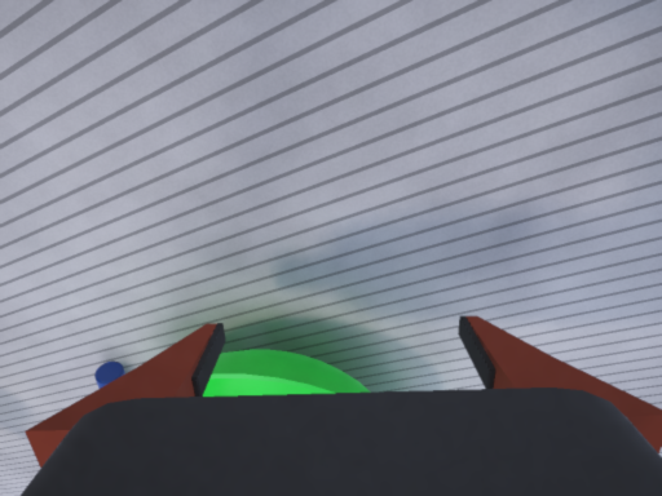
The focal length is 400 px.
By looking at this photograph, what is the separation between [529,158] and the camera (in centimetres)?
13.0

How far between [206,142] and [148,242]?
5.8 centimetres

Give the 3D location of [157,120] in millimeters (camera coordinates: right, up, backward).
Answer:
(-58, 43, -134)

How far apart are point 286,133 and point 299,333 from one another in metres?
0.104

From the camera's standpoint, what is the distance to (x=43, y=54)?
4.85 inches

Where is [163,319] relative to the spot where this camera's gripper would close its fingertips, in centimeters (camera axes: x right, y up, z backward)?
(-8.8, -0.7, -5.3)

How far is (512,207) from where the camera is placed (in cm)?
14.2

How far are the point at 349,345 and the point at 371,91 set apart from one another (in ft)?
0.409

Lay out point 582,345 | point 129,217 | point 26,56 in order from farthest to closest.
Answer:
point 582,345, point 129,217, point 26,56

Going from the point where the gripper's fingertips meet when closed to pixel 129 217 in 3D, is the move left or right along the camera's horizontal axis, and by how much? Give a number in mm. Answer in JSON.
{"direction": "left", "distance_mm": 85}

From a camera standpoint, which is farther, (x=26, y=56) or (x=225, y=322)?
(x=225, y=322)

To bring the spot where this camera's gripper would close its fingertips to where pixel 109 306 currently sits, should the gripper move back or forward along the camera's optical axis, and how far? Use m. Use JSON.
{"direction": "forward", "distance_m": 0.051}

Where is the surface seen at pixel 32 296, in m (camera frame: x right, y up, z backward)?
(-0.148, -0.024, -0.199)

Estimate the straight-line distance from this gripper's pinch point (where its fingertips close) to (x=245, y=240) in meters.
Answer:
0.053

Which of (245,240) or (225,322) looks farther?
(225,322)

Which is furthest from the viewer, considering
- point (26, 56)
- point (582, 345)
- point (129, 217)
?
point (582, 345)

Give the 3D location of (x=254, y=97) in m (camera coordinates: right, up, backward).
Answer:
(-0.024, 0.047, -0.126)

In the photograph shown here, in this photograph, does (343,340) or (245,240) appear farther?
(343,340)

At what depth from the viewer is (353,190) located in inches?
5.66

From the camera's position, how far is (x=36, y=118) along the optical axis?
137mm

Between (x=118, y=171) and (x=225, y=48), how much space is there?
64mm

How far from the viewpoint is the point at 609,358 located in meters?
0.189

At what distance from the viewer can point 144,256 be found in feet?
0.571

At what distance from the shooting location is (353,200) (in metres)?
0.146

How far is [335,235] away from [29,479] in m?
0.414

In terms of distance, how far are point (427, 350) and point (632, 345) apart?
0.299 ft

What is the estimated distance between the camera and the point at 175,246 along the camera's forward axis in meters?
0.169
